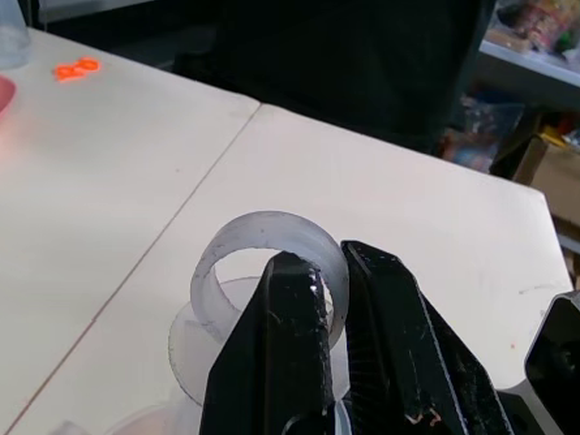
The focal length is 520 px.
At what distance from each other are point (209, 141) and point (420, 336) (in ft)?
1.75

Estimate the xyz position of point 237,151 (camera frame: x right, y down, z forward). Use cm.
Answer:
(-5.9, -7.4, 57.8)

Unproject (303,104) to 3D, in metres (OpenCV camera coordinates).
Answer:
(0.018, -0.165, 0.755)

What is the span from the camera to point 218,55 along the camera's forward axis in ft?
2.61

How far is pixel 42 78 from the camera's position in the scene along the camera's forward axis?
0.59 meters

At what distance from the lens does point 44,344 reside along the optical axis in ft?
1.07

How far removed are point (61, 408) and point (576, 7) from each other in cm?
161.5

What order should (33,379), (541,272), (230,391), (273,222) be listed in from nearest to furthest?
(230,391) < (273,222) < (33,379) < (541,272)

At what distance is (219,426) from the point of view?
6.2 centimetres

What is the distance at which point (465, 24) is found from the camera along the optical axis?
736 millimetres

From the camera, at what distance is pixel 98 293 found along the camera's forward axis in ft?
1.21

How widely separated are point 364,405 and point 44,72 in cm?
64.9

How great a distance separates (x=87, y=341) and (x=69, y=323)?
2.0 cm

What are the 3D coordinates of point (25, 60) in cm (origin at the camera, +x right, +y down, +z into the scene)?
(-32.0, -19.0, 60.9)

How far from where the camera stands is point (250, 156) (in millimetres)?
578

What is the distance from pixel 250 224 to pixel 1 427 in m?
0.27

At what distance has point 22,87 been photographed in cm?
56.9

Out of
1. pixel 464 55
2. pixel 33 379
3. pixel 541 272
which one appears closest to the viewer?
pixel 33 379

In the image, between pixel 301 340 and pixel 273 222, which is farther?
pixel 273 222

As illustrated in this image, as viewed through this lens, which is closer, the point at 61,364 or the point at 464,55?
the point at 61,364

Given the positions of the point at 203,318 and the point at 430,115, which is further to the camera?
the point at 430,115

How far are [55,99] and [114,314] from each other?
0.32 metres

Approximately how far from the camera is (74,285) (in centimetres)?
36.8
